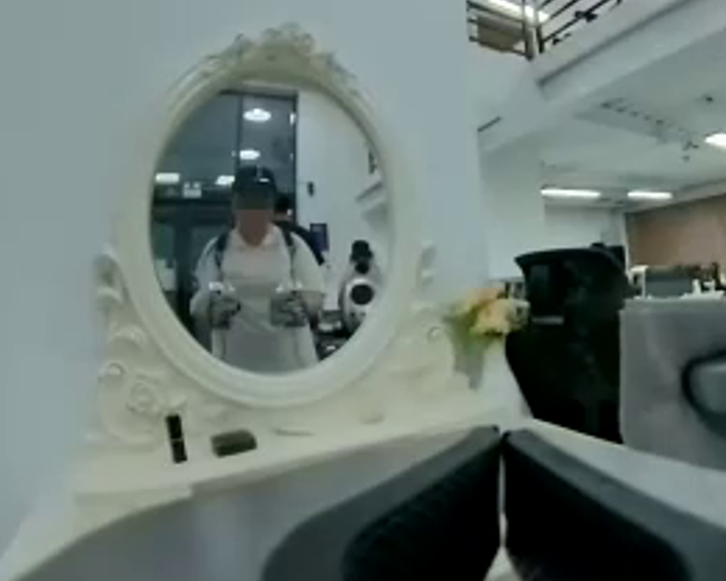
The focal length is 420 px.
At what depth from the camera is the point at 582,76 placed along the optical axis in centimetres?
245.3

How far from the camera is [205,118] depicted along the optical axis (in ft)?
2.52

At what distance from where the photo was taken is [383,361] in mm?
833

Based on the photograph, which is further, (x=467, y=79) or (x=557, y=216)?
(x=557, y=216)

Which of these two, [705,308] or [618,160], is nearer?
[705,308]

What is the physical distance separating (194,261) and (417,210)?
1.423 ft

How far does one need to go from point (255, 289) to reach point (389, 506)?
0.75 meters

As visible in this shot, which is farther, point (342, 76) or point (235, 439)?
point (342, 76)

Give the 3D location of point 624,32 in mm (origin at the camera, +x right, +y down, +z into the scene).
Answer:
(1587, -1668, 1994)

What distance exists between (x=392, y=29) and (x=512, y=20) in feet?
9.70

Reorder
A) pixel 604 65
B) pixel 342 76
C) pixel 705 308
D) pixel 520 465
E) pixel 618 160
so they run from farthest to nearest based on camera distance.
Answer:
1. pixel 618 160
2. pixel 604 65
3. pixel 342 76
4. pixel 705 308
5. pixel 520 465

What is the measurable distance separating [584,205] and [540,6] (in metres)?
2.40

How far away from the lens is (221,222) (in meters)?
0.78

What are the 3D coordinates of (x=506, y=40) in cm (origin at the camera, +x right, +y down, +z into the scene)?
(110.6, -211.6, 299.4)

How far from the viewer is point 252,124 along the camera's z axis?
80.0 cm

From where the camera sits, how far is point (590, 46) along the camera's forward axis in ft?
7.42

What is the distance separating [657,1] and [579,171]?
2.51 m

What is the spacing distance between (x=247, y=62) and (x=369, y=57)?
0.866ft

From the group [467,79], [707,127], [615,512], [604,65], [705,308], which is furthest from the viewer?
[707,127]

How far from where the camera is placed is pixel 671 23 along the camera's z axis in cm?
168.4

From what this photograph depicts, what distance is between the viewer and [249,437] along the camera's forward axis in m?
0.73

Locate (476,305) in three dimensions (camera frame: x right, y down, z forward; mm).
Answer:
(234, 36, 873)

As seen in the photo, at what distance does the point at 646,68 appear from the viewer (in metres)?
1.99
